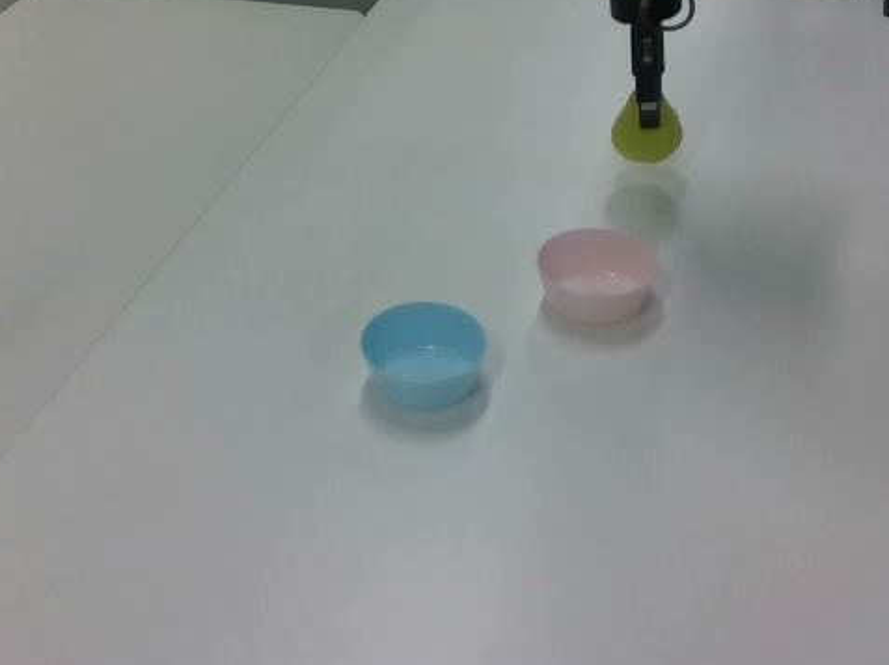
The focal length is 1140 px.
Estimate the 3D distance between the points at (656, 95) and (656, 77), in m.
0.026
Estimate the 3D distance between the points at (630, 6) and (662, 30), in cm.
7.2
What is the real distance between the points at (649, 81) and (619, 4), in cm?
8.6
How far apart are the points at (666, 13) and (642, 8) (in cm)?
2.7
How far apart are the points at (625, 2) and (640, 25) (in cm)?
2.9
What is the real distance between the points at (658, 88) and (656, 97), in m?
0.015
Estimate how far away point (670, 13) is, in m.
1.191
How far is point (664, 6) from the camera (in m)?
1.184
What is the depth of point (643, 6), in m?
1.183
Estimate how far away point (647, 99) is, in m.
1.225
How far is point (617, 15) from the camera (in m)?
1.208
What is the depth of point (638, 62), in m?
1.190
